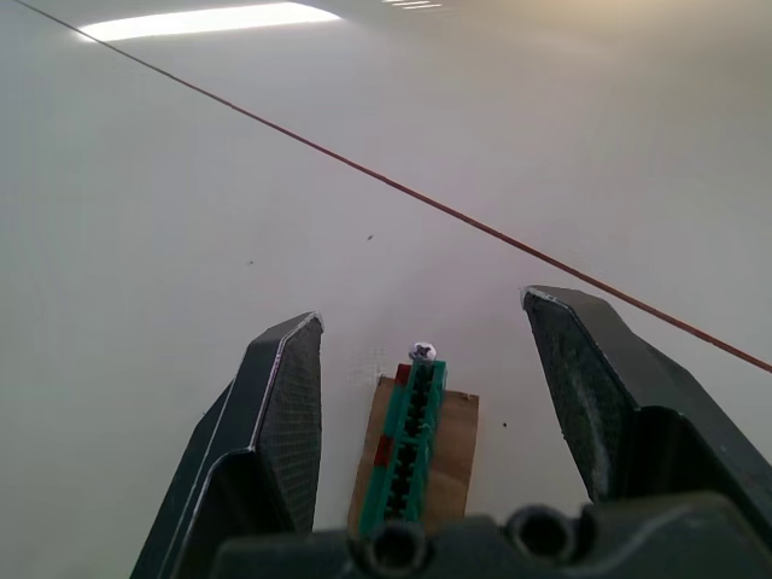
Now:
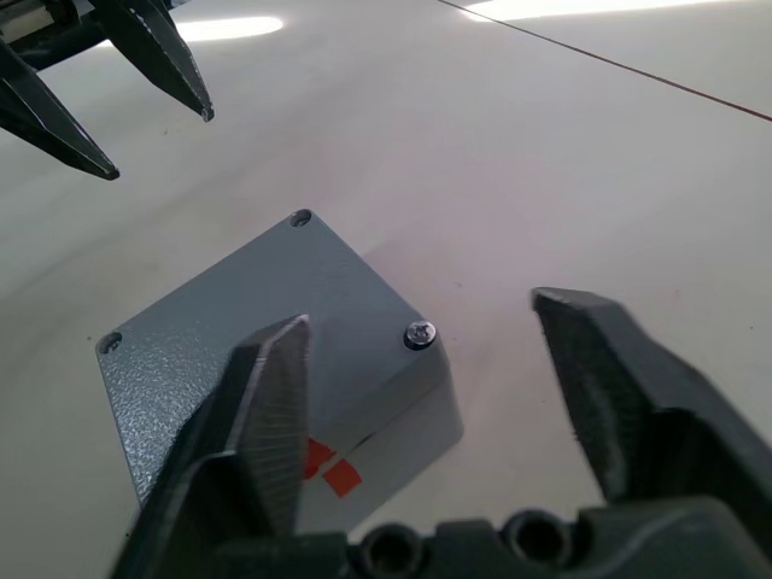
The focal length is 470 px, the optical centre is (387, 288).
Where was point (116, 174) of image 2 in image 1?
out of view
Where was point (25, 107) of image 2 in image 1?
out of view
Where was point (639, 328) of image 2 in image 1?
on the gripper
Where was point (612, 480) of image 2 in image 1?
on the gripper
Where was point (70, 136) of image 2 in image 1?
out of view
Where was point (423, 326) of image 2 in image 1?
moved
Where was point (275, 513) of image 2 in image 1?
on the gripper
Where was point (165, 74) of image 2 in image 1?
out of view
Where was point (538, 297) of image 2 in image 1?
on the gripper
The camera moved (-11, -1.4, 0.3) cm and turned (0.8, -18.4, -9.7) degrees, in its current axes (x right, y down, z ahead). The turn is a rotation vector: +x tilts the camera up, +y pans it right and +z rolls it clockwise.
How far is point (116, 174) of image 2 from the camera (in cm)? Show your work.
In image 1: out of view, so can't triangulate
Depth ≈ 13.6 cm
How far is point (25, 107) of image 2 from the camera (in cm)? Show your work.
In image 1: out of view, so can't triangulate
Depth ≈ 13.0 cm
